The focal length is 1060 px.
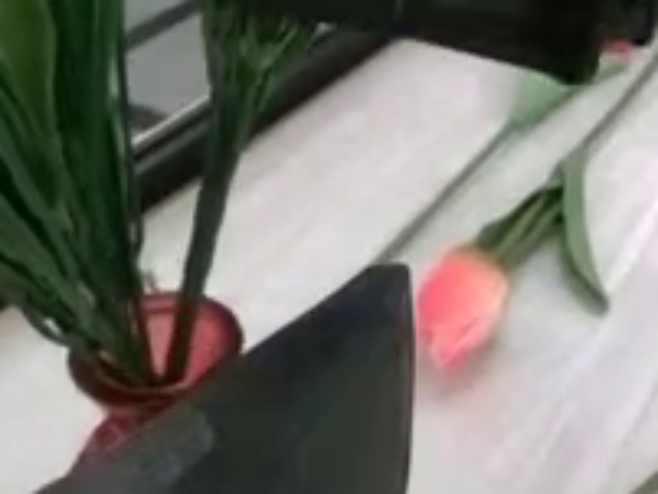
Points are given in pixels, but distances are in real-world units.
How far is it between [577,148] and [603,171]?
1.7cm

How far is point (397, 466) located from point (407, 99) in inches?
17.97

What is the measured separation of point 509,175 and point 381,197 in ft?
0.199

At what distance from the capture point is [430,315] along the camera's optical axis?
0.375 meters

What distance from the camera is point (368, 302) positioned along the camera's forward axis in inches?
3.79

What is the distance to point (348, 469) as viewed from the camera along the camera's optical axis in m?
0.080

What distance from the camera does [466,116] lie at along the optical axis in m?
0.525

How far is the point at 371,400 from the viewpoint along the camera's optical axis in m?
0.085

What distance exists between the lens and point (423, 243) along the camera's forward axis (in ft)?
1.469

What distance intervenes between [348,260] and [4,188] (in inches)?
10.02

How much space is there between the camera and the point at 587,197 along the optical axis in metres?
0.469

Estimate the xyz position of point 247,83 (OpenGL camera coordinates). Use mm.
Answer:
(-15, 33, -212)

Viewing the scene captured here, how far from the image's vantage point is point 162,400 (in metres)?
0.243

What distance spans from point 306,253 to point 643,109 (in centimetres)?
20.0

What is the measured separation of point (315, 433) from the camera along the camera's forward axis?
0.240 ft

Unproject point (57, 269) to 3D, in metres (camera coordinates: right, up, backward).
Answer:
(-0.049, -0.004, -0.210)

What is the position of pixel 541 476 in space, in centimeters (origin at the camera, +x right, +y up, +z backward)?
(7.1, -7.5, -35.1)

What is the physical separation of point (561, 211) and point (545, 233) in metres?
0.014
